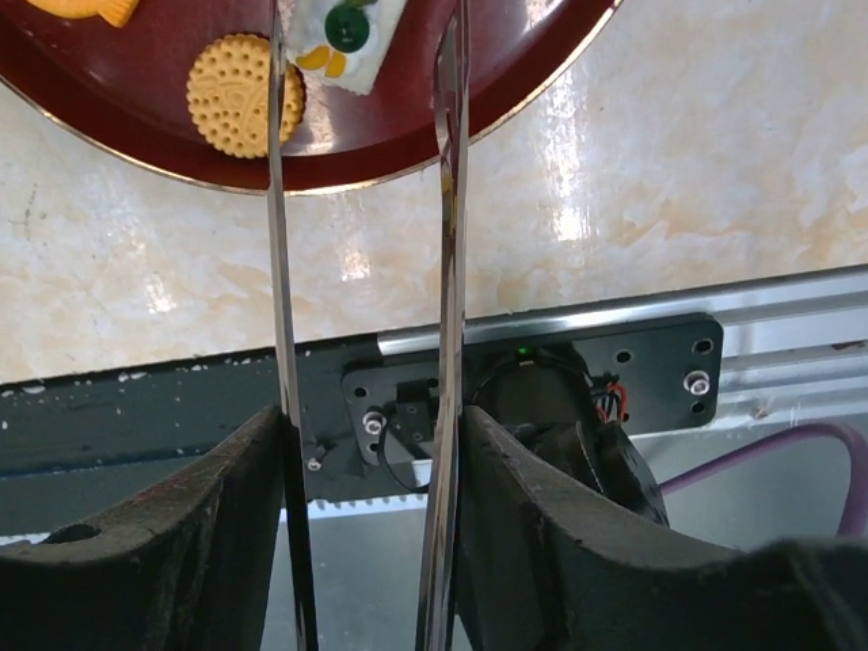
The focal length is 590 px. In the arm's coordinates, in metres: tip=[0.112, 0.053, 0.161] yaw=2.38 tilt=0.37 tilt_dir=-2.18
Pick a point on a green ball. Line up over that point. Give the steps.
Green ball: at (342, 30)
Where the gripper would land: (397, 217)
Offset right in the image ≈ -0.016 m
Offset up in the image ≈ 0.083 m
Image right, in the arm's axes = (cos(yaw), sin(yaw)) = (cos(2.38), sin(2.38)) = (-0.724, 0.690)
Image up, in the arm's axes = (-sin(yaw), cos(yaw)) = (-0.690, -0.724)
Move = offset right × image right + offset up × image up = -0.016 × (-0.724, 0.690) + 0.083 × (-0.690, -0.724) = (-0.046, -0.071) m
Goal = tip + move = (0.112, 0.053) + (-0.046, -0.071) = (0.066, -0.018) m
Length of the move = √((-0.046)² + (-0.071)²) = 0.085 m
Lined up already (within 0.02 m)? 0.085 ≥ 0.02, so no
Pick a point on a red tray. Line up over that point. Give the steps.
Red tray: at (98, 73)
Where the gripper would land: (397, 217)
Offset right in the image ≈ -0.129 m
Offset up in the image ≈ 0.064 m
Image right, in the arm's axes = (cos(yaw), sin(yaw)) = (cos(2.38), sin(2.38)) = (-0.724, 0.690)
Image up, in the arm's axes = (-sin(yaw), cos(yaw)) = (-0.690, -0.724)
Move = offset right × image right + offset up × image up = -0.129 × (-0.724, 0.690) + 0.064 × (-0.690, -0.724) = (0.049, -0.135) m
Goal = tip + move = (0.112, 0.053) + (0.049, -0.135) = (0.161, -0.082) m
Length of the move = √(0.049² + (-0.135)²) = 0.144 m
Lined up already (within 0.02 m)? 0.144 ≥ 0.02, so no
